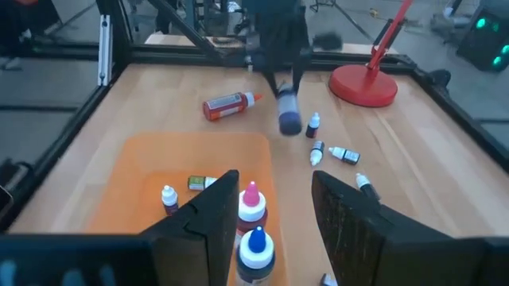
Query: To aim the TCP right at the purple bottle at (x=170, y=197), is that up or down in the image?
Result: Down.
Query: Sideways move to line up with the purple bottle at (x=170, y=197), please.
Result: Left 0.111 m.
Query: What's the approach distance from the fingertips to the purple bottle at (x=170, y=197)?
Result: About 0.169 m.
